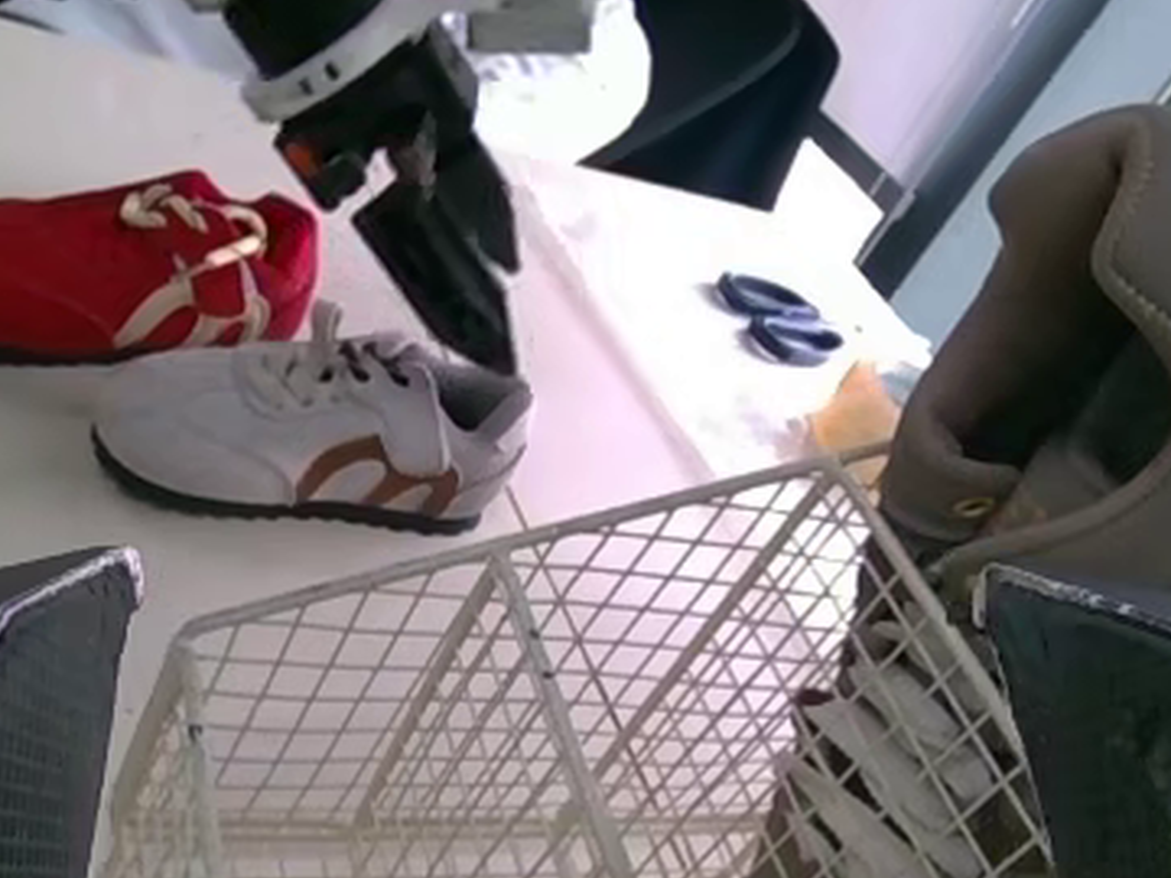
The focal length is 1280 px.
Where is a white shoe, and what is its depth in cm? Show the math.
Position in the image: (336, 427)
Edges: (104, 396), (526, 430)
Size in the image = √((526 - 104)² + (430 - 396)²) = 423 px
Real size ≈ 15.5 cm
Distance = focal length × real size / size in the image = 1280 × 15.5 / 423 = 46.9 cm
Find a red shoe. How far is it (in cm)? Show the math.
Position in the image: (112, 274)
Edges: (93, 193), (116, 357)
Size in the image = √((116 - 93)² + (357 - 193)²) = 166 px
Real size ≈ 6.6 cm
Distance = focal length × real size / size in the image = 1280 × 6.6 / 166 = 50.9 cm
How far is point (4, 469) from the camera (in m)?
0.445
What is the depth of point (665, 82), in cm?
107.5
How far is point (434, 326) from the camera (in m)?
0.452
